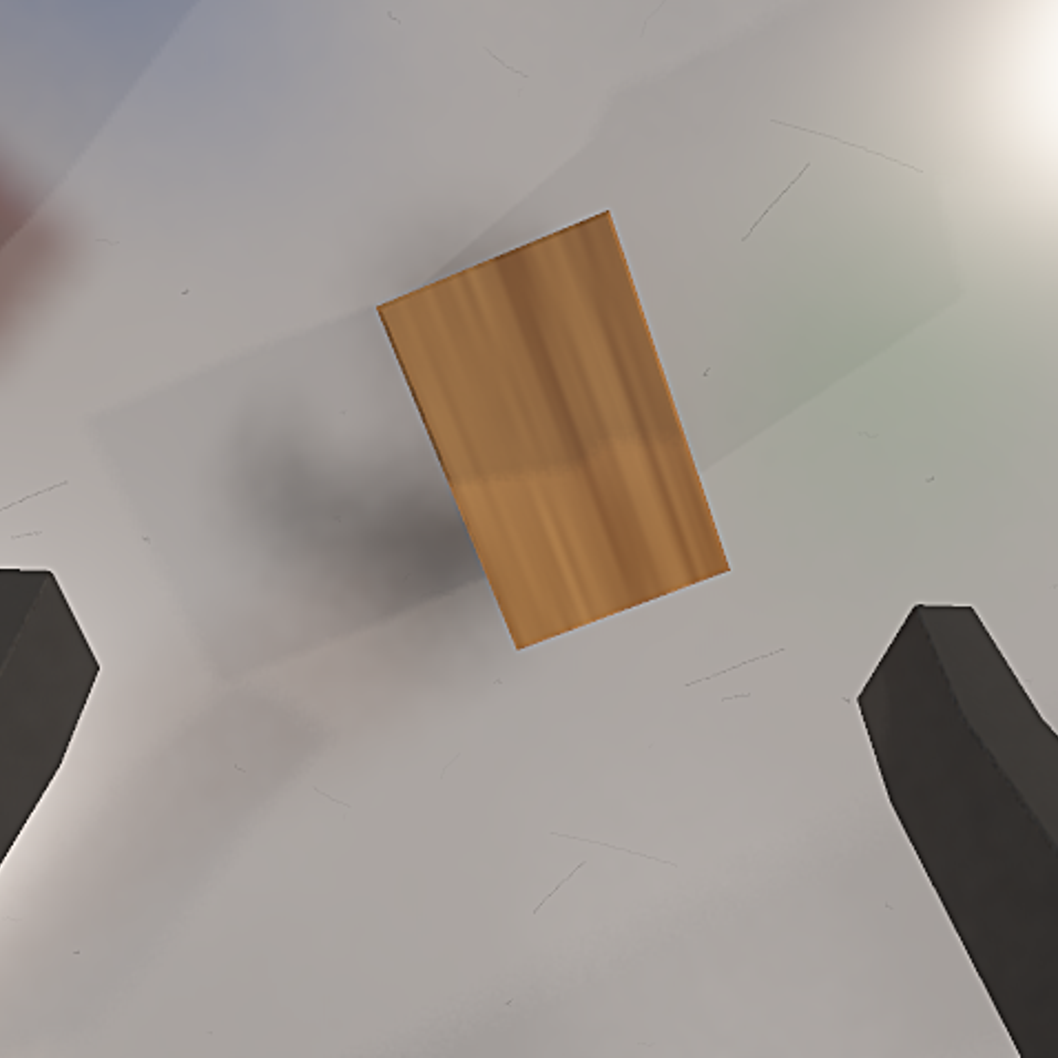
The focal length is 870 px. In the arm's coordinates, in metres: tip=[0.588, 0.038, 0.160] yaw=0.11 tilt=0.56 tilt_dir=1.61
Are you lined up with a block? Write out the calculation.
Block: at (556, 430)
Spot straight below the gripper: (465, 507)
Gap right in the picture ~ 0.012 m
Gap up in the picture ~ 0.025 m
Picture right, in the arm's axes = (cos(yaw), sin(yaw)) = (cos(0.11), sin(0.11)) = (0.994, 0.110)
Picture up, in the arm's axes = (-sin(yaw), cos(yaw)) = (-0.110, 0.994)
Move = gap right * picture right + gap up * picture up = 0.012 * (0.994, 0.110) + 0.025 * (-0.110, 0.994) = (0.009, 0.026) m
New position = tip + move = (0.588, 0.038) + (0.009, 0.026) = (0.597, 0.064) m
Distance to move = sqrt(0.009**2 + 0.026**2) = 0.028 m
Lined up (within 0.02 m)? 0.028 >= 0.02, so no
